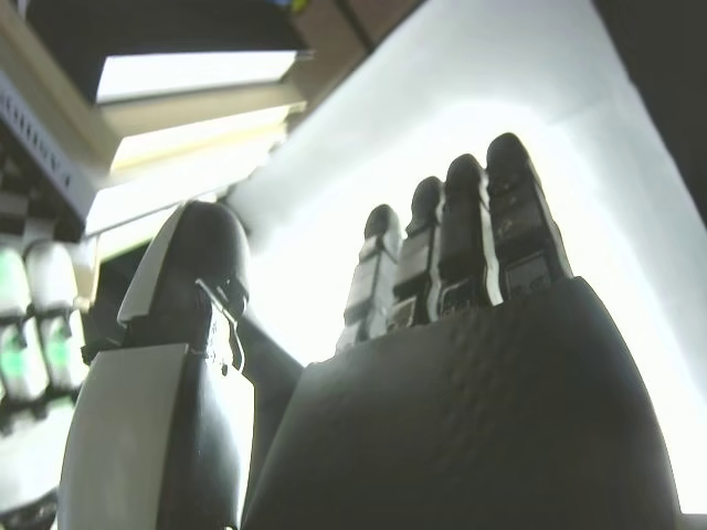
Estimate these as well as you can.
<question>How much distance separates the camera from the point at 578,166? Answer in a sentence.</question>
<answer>The picture puts the point at 578,166 at a depth of 39.4 centimetres.</answer>
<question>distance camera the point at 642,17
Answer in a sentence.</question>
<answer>The camera is separated from the point at 642,17 by 31.7 centimetres.</answer>
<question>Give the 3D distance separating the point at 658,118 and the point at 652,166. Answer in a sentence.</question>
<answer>The 3D distance between the point at 658,118 and the point at 652,166 comes to 4.6 centimetres.</answer>
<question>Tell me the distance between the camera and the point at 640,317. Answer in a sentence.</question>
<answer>The point at 640,317 is at a depth of 45.4 centimetres.</answer>
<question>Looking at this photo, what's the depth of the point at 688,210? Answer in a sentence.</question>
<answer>The point at 688,210 is at a depth of 37.4 centimetres.</answer>
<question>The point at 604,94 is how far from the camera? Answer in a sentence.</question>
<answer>The distance from the camera to the point at 604,94 comes out to 35.3 centimetres.</answer>
